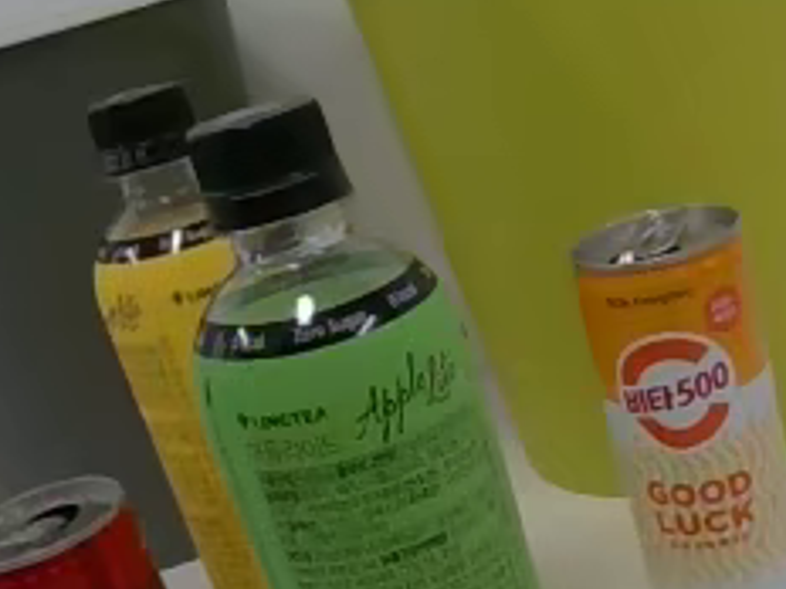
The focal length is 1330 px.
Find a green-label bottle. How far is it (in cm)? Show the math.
Pixel: (357, 428)
Endpoints: (259, 550), (506, 475)
Apparent span = √((506 - 259)² + (550 - 475)²) = 258 px
Physical span ≈ 5.9 cm
Distance from the camera = focal length · physical span / apparent span = 1330 · 5.9 / 258 = 30.4 cm
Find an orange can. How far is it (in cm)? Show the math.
Pixel: (672, 323)
Endpoints: (616, 446), (778, 409)
Apparent span = √((778 - 616)² + (446 - 409)²) = 166 px
Physical span ≈ 5.0 cm
Distance from the camera = focal length · physical span / apparent span = 1330 · 5.0 / 166 = 40.1 cm
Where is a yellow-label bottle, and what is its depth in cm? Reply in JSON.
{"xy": [154, 279], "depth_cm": 39.5}
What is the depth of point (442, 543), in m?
0.297
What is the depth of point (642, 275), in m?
0.376
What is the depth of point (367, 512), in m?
0.288
